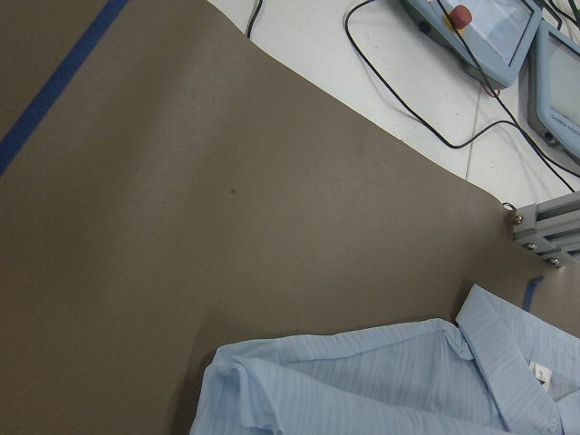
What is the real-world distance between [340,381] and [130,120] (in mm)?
212

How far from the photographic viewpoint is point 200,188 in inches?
10.52

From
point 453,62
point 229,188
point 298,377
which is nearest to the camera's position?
point 298,377

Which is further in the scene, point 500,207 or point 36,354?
point 500,207

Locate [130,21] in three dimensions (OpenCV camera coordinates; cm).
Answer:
(-10.5, -13.1, 27.7)

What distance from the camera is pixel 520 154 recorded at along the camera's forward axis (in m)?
0.608

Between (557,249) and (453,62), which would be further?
(453,62)

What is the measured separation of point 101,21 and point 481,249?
0.338 m

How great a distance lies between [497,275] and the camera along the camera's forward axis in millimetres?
365

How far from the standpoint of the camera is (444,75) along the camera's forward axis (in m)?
0.581

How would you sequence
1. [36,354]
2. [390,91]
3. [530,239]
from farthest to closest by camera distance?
[390,91]
[530,239]
[36,354]

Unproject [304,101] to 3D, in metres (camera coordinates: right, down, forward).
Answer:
(0.010, -0.092, 0.324)

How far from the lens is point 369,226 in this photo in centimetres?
31.9

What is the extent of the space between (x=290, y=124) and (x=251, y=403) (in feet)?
0.627

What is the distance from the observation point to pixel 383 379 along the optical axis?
0.941ft

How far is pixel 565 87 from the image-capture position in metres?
0.669

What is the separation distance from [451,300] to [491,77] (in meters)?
0.393

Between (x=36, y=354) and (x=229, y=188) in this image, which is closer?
(x=36, y=354)

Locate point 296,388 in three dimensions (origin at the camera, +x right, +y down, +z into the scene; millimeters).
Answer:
(4, 94, 236)

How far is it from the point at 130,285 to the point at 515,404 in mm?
303

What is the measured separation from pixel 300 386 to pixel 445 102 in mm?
461

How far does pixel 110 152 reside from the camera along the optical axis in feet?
0.813

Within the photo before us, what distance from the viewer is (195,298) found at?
24.7 centimetres
